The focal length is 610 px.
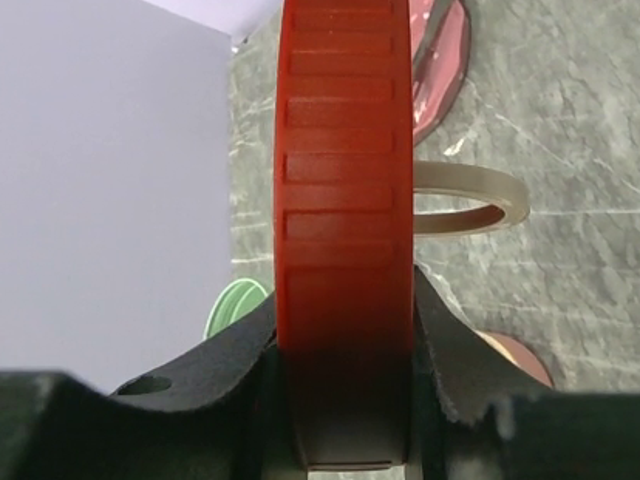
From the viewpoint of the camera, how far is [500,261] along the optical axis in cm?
47.4

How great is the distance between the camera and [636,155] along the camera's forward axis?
39.4 centimetres

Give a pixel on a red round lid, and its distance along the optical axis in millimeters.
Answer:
[342, 139], 89 millimeters

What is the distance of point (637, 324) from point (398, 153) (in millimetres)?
358

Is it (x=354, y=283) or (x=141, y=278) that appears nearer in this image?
(x=354, y=283)

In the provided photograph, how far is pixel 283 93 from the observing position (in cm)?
9.2

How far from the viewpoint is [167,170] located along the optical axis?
2.680ft

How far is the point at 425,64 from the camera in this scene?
0.562 m

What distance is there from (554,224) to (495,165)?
7.9 cm

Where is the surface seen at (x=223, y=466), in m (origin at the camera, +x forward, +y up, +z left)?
(0.064, -0.023, 0.010)

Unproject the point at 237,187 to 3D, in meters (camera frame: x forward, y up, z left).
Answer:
(0.843, 0.073, 0.111)

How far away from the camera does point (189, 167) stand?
0.838 metres

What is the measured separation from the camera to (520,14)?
1.623ft

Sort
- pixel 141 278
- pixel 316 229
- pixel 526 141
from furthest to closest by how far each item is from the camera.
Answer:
pixel 141 278
pixel 526 141
pixel 316 229

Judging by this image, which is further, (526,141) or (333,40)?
(526,141)

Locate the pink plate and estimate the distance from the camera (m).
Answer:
[438, 62], 0.552 m

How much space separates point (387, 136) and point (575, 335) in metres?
0.375

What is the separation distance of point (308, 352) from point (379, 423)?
0.064ft

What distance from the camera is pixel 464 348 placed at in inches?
3.56
